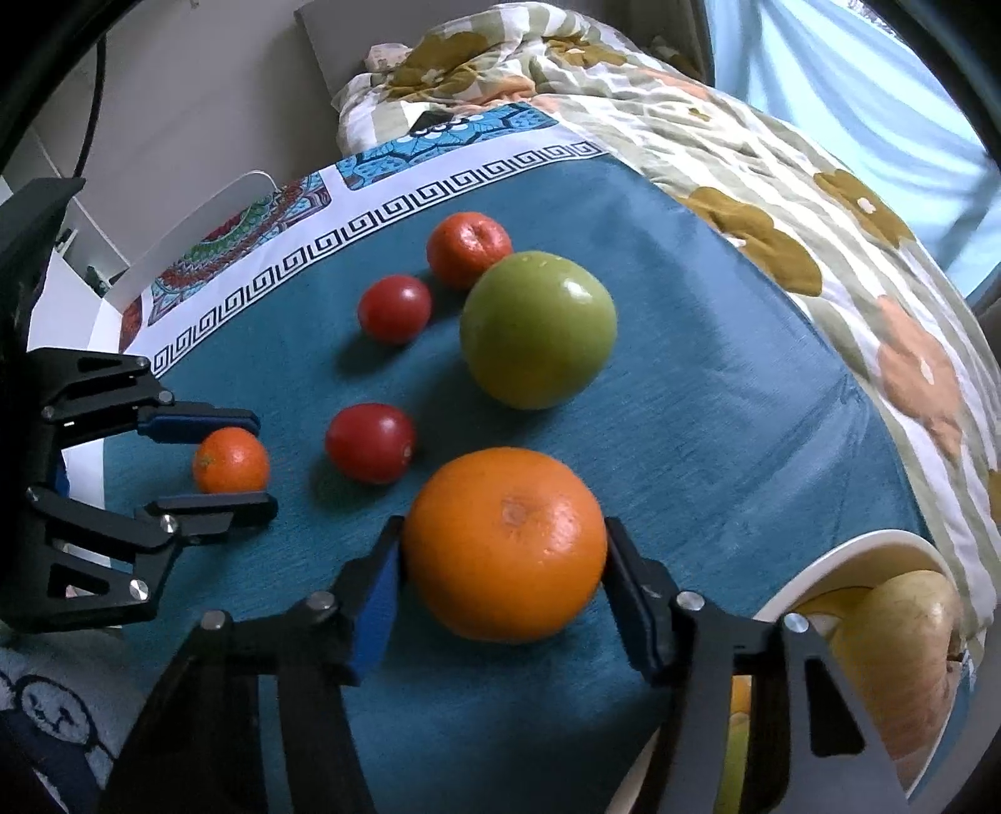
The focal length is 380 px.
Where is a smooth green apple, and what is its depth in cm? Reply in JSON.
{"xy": [537, 326], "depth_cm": 11.1}
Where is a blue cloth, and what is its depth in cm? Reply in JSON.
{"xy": [724, 431], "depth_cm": 13.7}
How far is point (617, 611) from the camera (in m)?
0.091
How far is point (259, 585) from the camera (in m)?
0.127
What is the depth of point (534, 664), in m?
0.111
